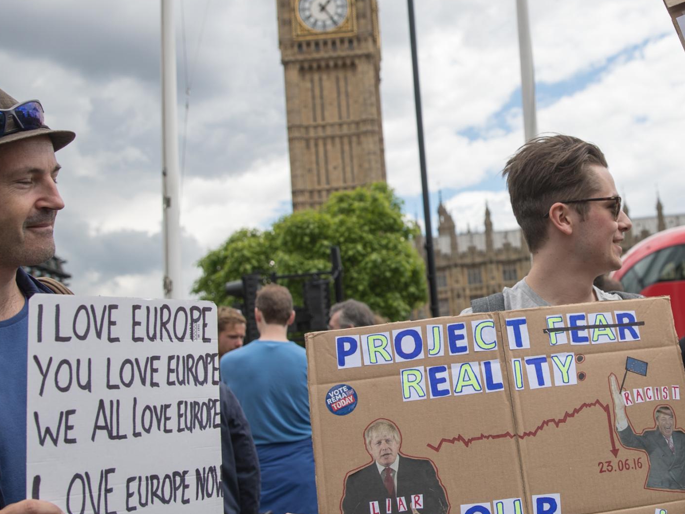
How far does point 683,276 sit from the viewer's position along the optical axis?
17.5 metres

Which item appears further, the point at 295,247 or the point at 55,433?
the point at 295,247

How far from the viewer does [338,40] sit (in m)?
80.1

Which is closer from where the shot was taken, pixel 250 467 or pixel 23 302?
pixel 23 302

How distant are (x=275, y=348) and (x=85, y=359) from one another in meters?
3.34

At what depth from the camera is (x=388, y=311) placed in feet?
155

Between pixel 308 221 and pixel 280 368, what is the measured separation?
44.2 metres

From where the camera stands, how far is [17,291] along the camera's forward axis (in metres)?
2.37

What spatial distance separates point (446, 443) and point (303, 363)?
11.1ft

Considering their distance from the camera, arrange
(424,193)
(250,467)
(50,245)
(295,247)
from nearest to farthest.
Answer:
(50,245) < (250,467) < (424,193) < (295,247)

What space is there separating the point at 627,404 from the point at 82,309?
4.41ft

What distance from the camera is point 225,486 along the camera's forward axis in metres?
4.48

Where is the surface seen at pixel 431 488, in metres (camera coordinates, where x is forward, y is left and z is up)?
(1.89, -0.21, -0.54)

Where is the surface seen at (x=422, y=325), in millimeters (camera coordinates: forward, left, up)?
(1988, -199, -168)

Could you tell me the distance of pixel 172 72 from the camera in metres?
13.7

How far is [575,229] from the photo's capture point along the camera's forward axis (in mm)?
2274

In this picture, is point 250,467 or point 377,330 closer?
point 377,330

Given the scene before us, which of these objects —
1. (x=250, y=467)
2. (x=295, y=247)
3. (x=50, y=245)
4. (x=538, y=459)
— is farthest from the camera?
(x=295, y=247)

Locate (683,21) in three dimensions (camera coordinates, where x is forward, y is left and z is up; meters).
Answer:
(1.95, -0.87, 0.60)

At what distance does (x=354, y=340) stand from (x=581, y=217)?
788 millimetres

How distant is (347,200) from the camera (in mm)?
51646

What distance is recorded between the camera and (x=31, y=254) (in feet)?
7.14

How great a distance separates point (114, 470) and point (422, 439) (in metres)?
0.73
